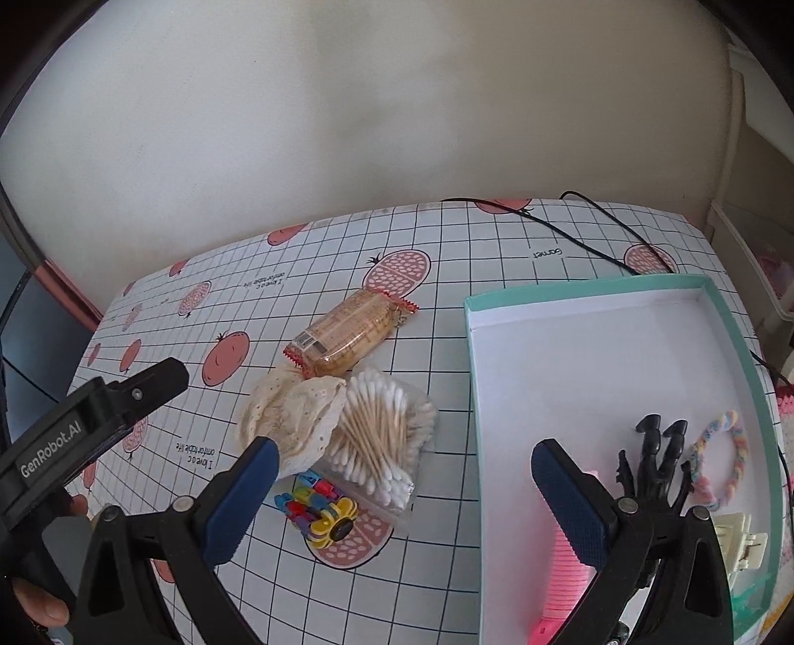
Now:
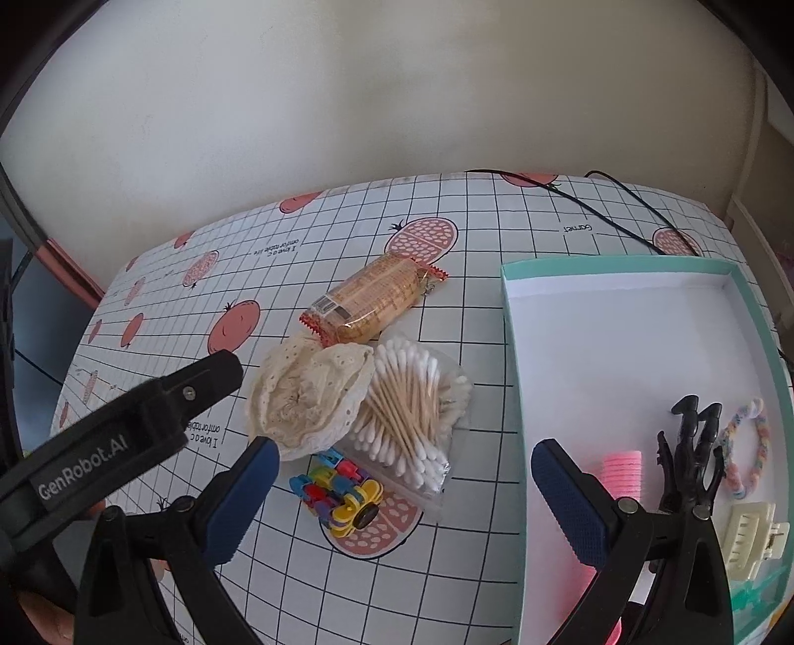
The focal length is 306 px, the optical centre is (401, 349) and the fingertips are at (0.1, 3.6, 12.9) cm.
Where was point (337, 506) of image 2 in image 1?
[315, 521]
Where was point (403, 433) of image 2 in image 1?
[372, 457]
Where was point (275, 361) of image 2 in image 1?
[261, 391]
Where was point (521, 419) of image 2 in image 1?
[479, 443]
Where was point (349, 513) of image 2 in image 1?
[326, 527]
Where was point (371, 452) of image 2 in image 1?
[345, 473]
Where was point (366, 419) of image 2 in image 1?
[341, 444]
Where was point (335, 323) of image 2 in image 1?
[313, 357]
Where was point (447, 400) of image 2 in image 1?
[413, 426]
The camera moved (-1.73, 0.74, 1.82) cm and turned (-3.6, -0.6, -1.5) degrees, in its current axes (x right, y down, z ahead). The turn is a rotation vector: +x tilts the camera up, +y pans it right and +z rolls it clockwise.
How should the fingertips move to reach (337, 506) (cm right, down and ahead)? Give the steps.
Match in image 1: (315, 521)
Lens distortion: too large to triangulate
Depth: about 13.3 cm
Right of the camera: about -3.1 cm
Down from the camera: about 7.7 cm
Offset = (right, down, depth) - fingertips = (-3.1, 7.7, 13.3) - (0.1, 3.6, 12.9) = (-3.2, 4.1, 0.4) cm
If I closed now, would that point be between the fingertips? no
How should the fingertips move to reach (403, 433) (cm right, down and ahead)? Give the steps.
Match in image 1: (372, 457)
Lens distortion: small
With the camera's turn undone = (372, 457) rotated by (3.6, 0.6, 1.5) degrees = (373, 435)
Shift in x = 373 - 403 = -30 px
Pixels from centre = 373 - 401 = -28 px
Depth = (focal length * move right - pixels from centre * move ahead) / shift = (306 * (-1.73) - (-28) * 1.82) / (-30) = (-529.38 - (-50.96)) / (-30) = -478.42 / (-30) = 15.9 cm
Right of the camera = (x - centre x) * depth / focal length = (403 - 401) * 15.9 / 306 = 0.1 cm
Down from the camera = (y - centre y) * depth / focal length = (433 - 349) * 15.9 / 306 = 4.4 cm
Offset = (right, down, depth) - fingertips = (0.1, 4.4, 15.9) - (0.1, 3.6, 12.9) = (0.0, 0.8, 3.0) cm
If I closed now, would that point be between the fingertips? no
